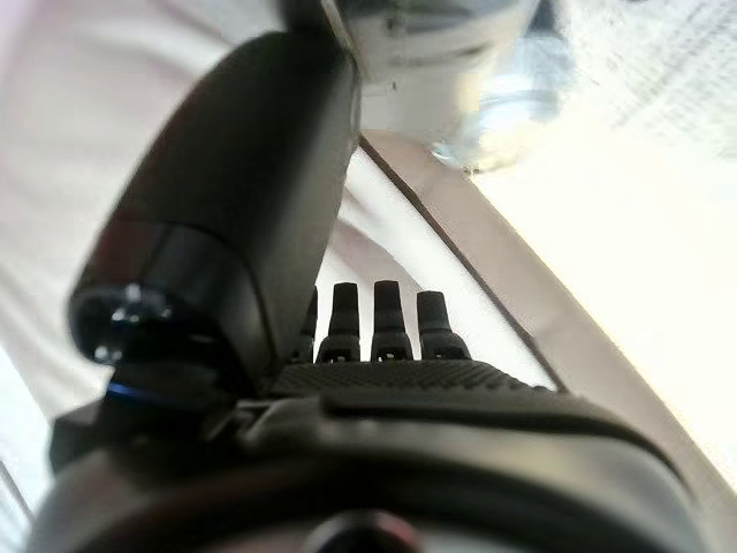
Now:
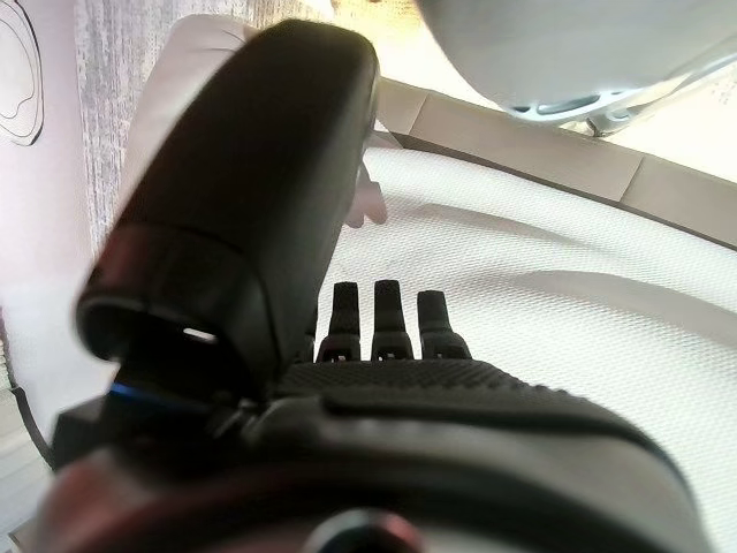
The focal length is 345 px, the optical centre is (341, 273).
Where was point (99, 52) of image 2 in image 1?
out of view
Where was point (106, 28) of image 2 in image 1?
out of view
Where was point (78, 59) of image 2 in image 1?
out of view
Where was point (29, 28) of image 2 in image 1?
out of view
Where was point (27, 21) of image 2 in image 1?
out of view
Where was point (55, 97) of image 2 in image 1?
out of view
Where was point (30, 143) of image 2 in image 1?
out of view
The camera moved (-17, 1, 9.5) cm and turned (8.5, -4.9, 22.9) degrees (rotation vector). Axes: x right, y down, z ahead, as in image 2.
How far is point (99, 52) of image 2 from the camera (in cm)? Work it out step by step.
In image 1: out of view, so can't triangulate
Depth by eye ≈ 111.6 cm
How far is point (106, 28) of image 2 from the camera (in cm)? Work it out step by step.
In image 1: out of view, so can't triangulate
Depth by eye ≈ 106.7 cm
